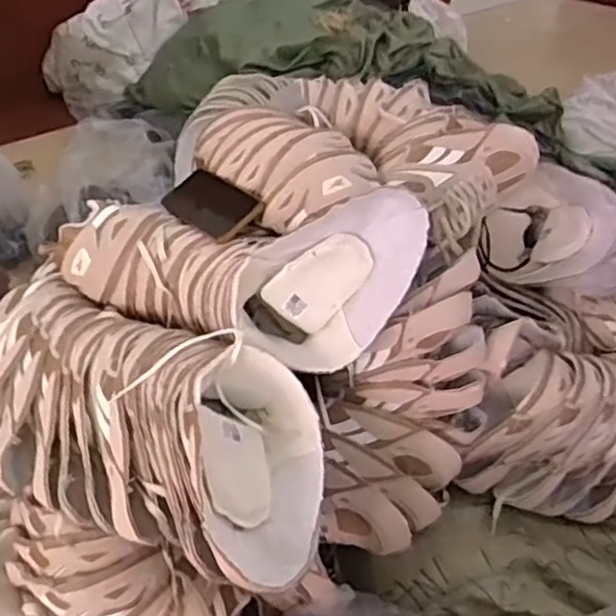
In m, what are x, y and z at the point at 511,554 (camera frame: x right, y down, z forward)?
(0.240, 0.291, 0.811)

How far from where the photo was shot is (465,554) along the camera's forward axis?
807 millimetres

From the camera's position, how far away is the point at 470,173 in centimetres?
87.0

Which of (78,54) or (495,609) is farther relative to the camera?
(78,54)

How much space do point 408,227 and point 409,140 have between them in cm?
21.4

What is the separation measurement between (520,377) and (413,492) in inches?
12.21

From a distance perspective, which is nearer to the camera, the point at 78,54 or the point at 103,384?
the point at 103,384

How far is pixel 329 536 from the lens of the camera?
30.82 inches

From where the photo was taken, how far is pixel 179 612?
0.76m

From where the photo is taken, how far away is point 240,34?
1.94 metres

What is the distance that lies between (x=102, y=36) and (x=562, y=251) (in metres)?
1.59

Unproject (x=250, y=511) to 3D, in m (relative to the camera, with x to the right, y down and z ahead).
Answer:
(-0.054, 0.191, 0.642)

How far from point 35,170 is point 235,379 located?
1.39 m

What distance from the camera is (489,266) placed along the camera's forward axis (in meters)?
1.04

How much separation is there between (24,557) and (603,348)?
2.749ft

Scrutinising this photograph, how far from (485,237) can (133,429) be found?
61.9cm

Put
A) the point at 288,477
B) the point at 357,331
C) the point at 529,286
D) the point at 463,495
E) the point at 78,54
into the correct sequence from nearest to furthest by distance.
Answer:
the point at 288,477
the point at 357,331
the point at 463,495
the point at 529,286
the point at 78,54

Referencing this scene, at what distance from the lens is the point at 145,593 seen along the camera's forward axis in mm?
779

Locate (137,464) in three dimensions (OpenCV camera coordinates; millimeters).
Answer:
(-179, 165, 716)

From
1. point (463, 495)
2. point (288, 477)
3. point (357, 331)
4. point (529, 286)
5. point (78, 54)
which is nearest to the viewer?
point (288, 477)

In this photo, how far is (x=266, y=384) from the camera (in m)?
0.74

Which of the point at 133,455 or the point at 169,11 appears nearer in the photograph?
the point at 133,455

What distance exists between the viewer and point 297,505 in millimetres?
650
